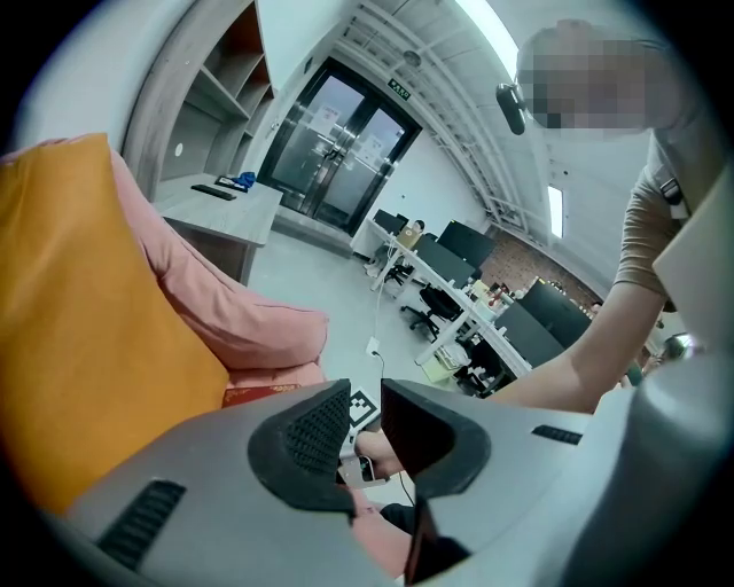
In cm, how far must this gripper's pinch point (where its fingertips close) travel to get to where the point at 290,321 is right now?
34.3

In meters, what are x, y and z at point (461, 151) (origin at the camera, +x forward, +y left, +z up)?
(2.237, -1.635, 2.470)

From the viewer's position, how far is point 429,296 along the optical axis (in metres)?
2.151

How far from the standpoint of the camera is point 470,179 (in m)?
2.956

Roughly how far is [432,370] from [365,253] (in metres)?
2.518

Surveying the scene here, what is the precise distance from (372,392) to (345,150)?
319.8 cm

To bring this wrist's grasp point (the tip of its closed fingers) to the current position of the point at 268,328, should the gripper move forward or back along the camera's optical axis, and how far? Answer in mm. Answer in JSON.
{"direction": "forward", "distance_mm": 248}

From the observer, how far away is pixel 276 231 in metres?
2.313

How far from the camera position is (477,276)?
215.3 cm

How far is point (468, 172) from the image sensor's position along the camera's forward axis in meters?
2.635

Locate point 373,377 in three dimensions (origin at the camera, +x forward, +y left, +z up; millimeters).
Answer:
(1203, -55, -598)

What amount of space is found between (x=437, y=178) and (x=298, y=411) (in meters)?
3.938

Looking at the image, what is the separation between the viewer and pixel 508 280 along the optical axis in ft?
10.918

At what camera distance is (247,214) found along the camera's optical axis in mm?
455

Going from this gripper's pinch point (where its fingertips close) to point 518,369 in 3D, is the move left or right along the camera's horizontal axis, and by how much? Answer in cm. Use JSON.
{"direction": "right", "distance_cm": 107.8}

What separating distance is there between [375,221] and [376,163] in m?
1.030

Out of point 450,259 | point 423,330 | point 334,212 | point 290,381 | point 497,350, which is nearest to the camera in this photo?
point 290,381

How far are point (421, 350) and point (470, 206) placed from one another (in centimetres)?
367.6

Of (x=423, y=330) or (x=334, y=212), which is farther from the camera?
(x=334, y=212)

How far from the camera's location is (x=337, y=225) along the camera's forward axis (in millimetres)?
2979

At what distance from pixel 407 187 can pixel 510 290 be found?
10.328 feet

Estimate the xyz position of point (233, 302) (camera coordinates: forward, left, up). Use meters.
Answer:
(0.320, 0.282, -0.012)

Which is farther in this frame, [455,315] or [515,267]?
[515,267]

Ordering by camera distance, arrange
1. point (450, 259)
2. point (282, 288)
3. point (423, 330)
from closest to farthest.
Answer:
point (282, 288) < point (450, 259) < point (423, 330)

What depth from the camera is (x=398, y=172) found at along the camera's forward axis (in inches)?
103.73

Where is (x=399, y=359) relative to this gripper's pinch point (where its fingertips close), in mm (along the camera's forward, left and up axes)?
(1438, -308, -536)

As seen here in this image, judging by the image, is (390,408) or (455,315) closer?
(390,408)
